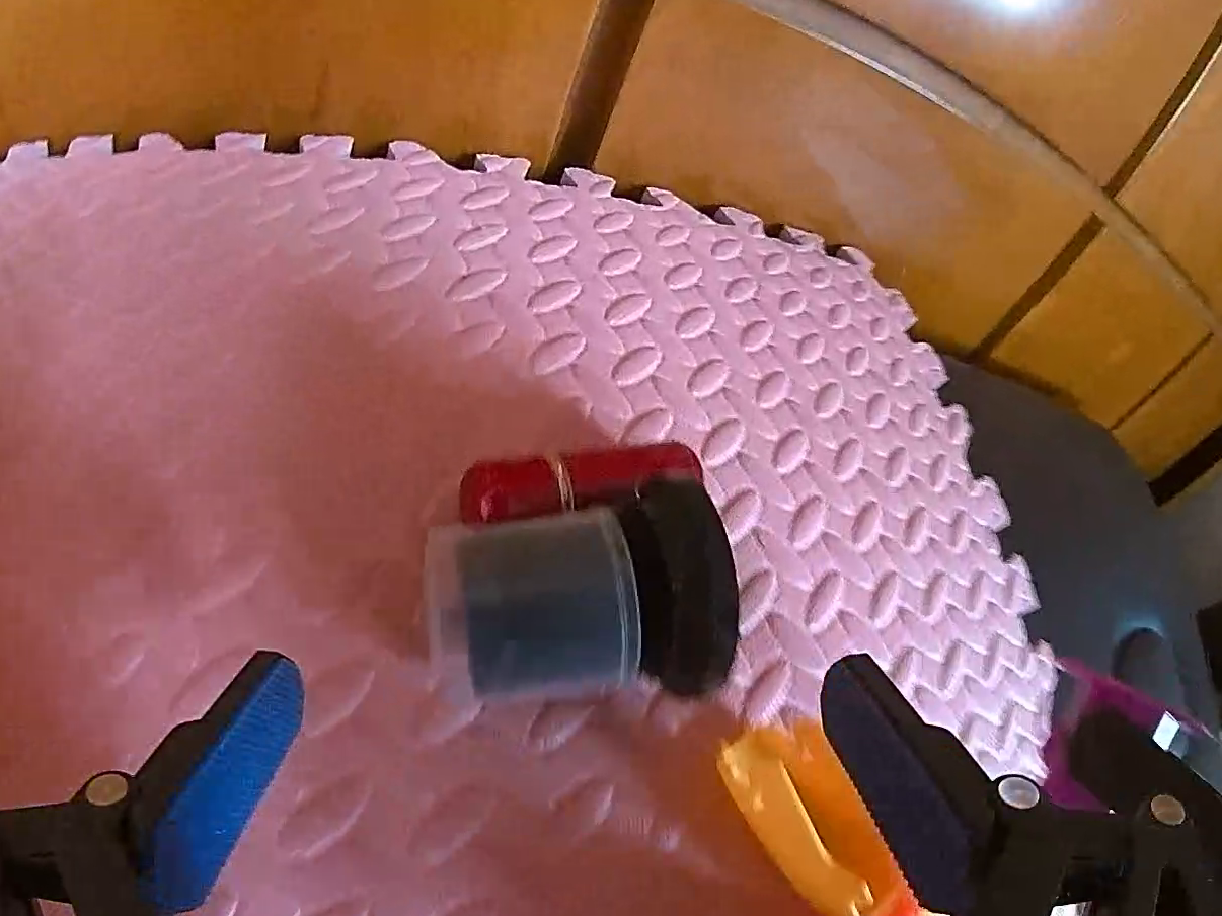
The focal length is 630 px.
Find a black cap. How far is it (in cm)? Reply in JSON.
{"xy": [669, 522], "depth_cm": 14.1}
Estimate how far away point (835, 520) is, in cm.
22.4
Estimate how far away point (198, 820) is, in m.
0.067
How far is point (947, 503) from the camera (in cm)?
25.2
